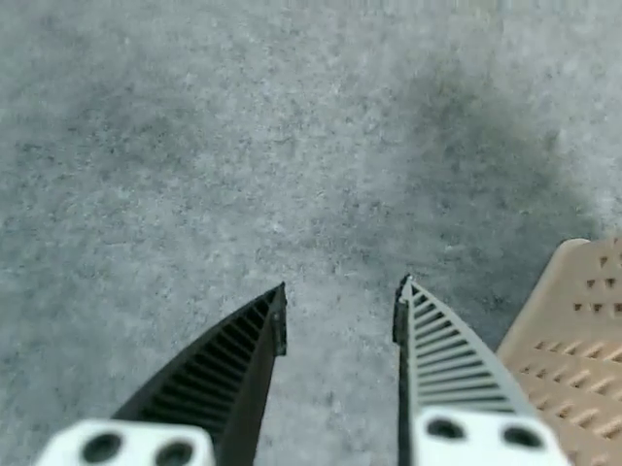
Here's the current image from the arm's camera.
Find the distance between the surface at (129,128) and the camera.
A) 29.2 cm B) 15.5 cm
A
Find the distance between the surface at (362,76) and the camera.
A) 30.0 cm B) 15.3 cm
A
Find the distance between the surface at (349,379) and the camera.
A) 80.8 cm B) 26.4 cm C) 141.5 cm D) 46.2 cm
B
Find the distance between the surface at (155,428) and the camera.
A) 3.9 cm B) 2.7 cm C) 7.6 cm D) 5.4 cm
C
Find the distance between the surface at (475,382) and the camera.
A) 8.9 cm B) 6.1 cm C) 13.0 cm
A
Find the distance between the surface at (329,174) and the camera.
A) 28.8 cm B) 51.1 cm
A
